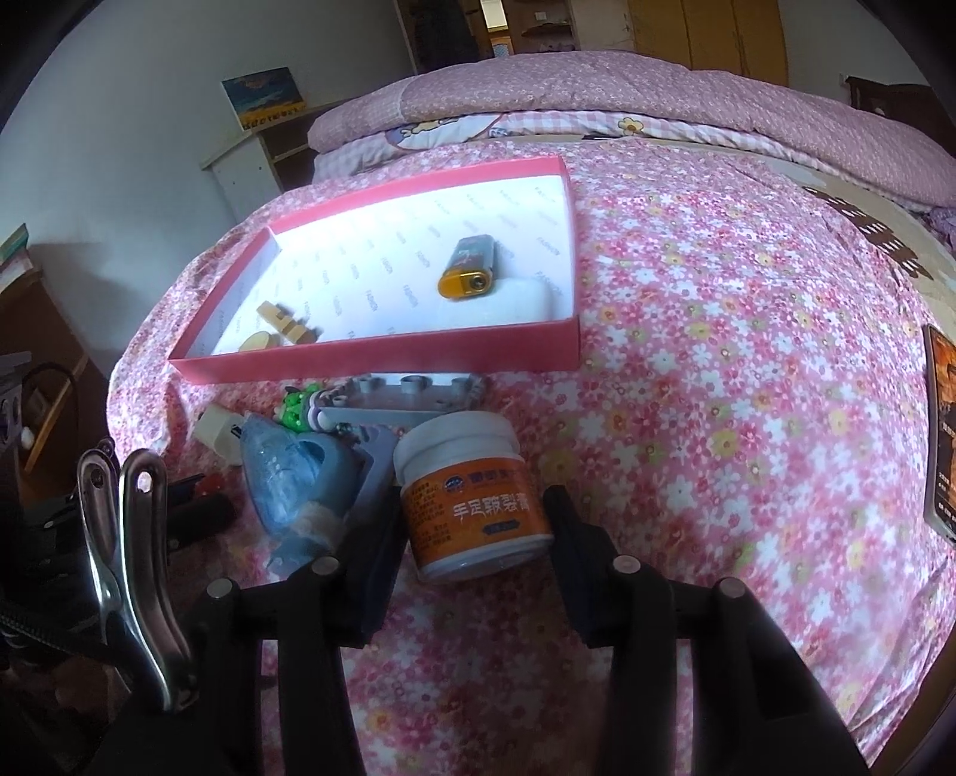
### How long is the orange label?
Roughly 1.4 in.

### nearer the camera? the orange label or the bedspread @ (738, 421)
The orange label.

